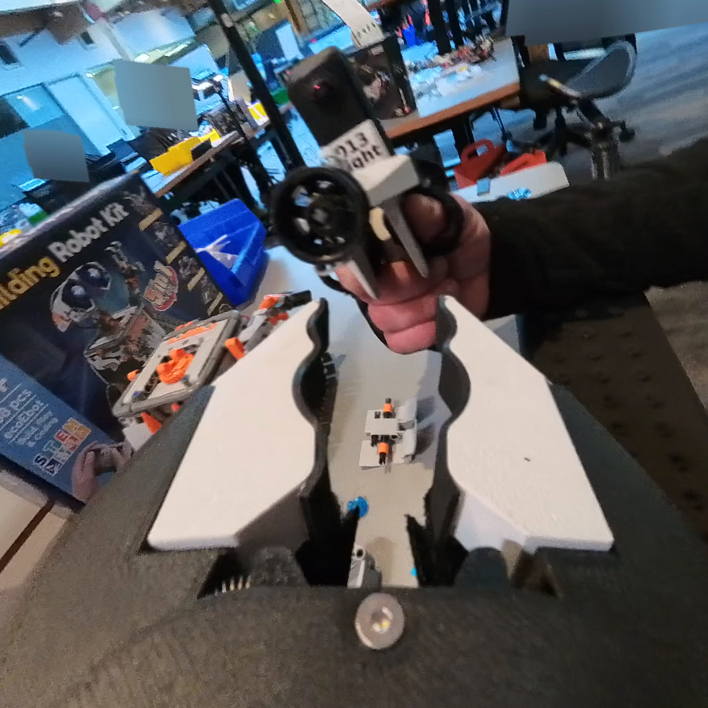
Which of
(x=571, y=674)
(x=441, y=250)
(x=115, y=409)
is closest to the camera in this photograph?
(x=571, y=674)

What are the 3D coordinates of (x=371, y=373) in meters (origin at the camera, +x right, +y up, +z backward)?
(0.019, -0.018, -0.396)

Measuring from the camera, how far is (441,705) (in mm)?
43

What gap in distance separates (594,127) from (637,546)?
1.769ft

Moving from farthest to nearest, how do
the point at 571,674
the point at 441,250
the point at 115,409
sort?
the point at 115,409, the point at 441,250, the point at 571,674

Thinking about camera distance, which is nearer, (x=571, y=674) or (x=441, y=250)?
(x=571, y=674)

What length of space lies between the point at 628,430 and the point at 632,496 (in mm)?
202

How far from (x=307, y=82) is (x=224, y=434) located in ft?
0.829

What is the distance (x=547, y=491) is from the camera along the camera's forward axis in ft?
0.221

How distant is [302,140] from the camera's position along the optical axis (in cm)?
335.1

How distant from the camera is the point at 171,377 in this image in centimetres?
31.6

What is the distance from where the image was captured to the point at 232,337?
0.331 meters

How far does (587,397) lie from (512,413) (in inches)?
8.28

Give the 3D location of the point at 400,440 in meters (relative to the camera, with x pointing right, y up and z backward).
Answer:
(0.038, -0.067, -0.319)

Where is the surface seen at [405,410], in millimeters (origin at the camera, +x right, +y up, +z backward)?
(44, -45, -335)

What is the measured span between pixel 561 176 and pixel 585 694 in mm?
611

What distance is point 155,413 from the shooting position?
1.030ft

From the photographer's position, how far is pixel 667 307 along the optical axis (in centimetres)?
119.4

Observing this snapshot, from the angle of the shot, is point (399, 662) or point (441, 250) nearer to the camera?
point (399, 662)

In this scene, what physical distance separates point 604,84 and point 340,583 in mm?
602

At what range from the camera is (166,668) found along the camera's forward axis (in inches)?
1.89

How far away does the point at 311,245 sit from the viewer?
5.30 inches
